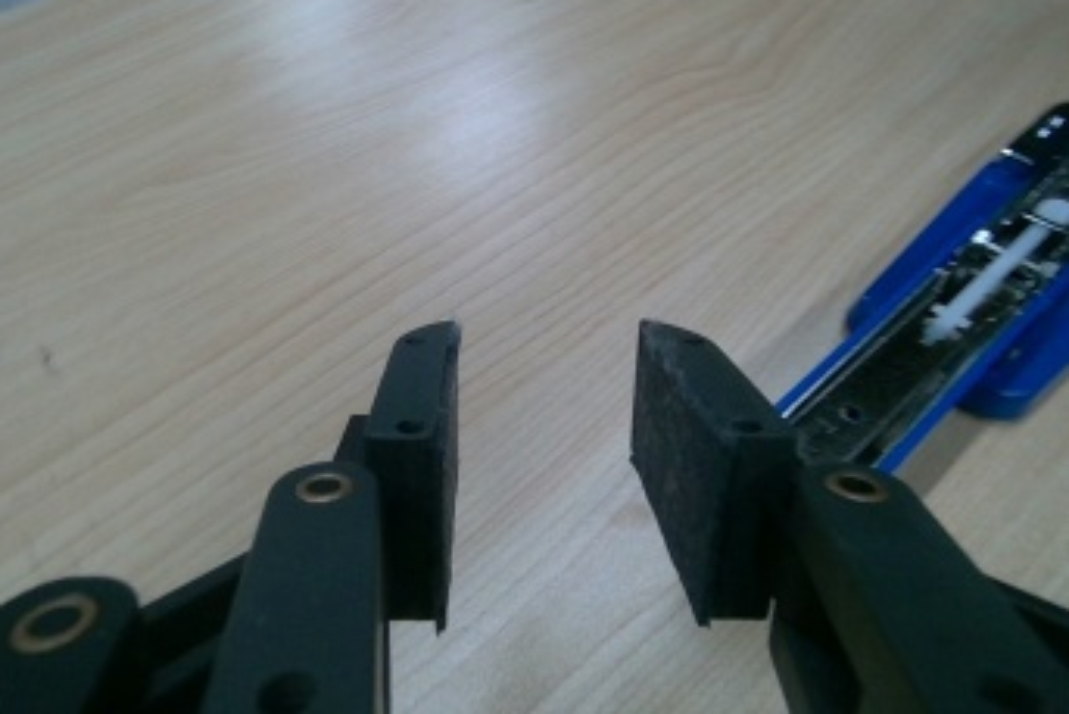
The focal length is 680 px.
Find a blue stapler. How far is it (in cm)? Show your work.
Position in the image: (1008, 288)
Edge pixels: (925, 232), (1064, 371)
Size in the image = sqrt((1064 - 925)**2 + (371 - 232)**2) = 197 px
Actual size ~ 5.2 cm
Depth = focal length * actual size / size in the image = 680 * 5.2 / 197 = 17.9 cm
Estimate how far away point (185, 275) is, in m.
0.243
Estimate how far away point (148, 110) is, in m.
0.314
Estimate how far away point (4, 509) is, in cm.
19.1
